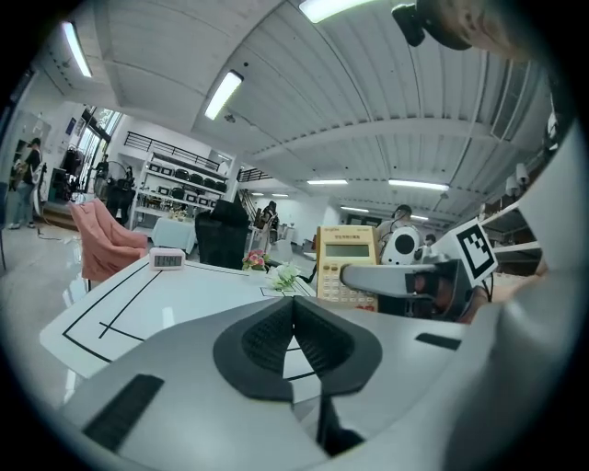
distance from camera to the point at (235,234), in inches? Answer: 44 in.
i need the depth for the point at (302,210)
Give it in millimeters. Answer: 5387 mm.
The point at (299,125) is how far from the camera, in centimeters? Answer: 217 cm.
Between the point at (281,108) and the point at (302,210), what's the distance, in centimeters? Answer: 382 cm.
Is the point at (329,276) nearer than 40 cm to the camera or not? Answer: Yes.
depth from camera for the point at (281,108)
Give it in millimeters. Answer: 1793 mm.
